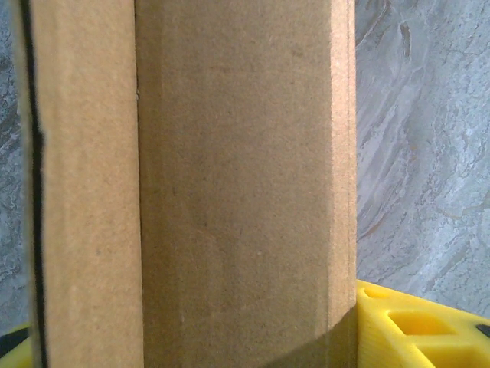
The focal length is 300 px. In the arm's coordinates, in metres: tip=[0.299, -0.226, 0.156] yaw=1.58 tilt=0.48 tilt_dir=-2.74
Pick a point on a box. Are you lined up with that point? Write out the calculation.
Box: at (230, 185)
Where the gripper would land: (252, 297)
Gap right in the image ≈ 0.001 m
Gap up in the image ≈ 0.035 m
Image right, in the arm's axes = (cos(yaw), sin(yaw)) = (cos(1.58), sin(1.58)) = (-0.009, 1.000)
Image up, in the arm's axes = (-sin(yaw), cos(yaw)) = (-1.000, -0.009)
Move = gap right × image right + gap up × image up = 0.001 × (-0.009, 1.000) + 0.035 × (-1.000, -0.009) = (-0.035, 0.001) m
Target = tip + move = (0.299, -0.226) + (-0.035, 0.001) = (0.264, -0.225) m
Distance to move = √((-0.035)² + 0.001²) = 0.035 m
Lined up (within 0.02 m)? 0.035 ≥ 0.02, so no
